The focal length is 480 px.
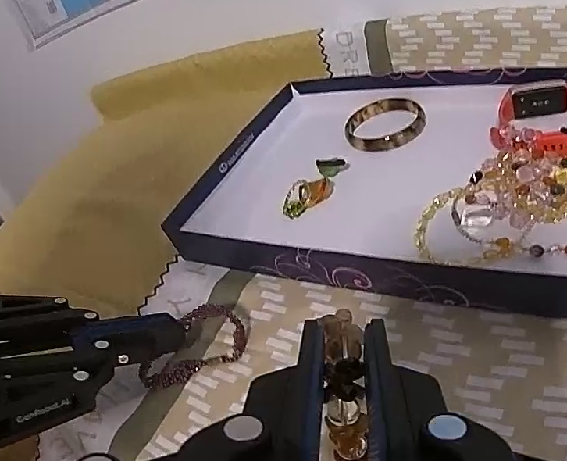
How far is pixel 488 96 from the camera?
318 mm

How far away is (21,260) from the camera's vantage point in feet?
1.452

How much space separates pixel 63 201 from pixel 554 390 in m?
0.501

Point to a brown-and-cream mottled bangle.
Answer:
(386, 124)

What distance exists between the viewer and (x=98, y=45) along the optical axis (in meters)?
0.662

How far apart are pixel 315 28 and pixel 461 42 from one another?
6.34 inches

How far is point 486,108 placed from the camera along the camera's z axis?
0.320 m

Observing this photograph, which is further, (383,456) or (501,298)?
(501,298)

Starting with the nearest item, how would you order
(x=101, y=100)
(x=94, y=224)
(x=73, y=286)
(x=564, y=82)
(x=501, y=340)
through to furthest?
(x=501, y=340)
(x=564, y=82)
(x=73, y=286)
(x=94, y=224)
(x=101, y=100)

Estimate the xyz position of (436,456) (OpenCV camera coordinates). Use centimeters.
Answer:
(2.5, 3.9, 7.2)

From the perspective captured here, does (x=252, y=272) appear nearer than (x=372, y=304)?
No

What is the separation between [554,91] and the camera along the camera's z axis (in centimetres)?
27.5

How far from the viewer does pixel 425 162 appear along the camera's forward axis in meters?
0.305

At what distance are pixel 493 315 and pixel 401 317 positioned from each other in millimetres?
46

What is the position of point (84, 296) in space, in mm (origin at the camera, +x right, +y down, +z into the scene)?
(-156, 52, 351)

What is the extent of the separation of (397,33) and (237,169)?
197 mm

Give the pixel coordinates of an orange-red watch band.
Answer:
[550, 119]

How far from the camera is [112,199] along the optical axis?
45.3 cm

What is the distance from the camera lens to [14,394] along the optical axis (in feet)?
0.588
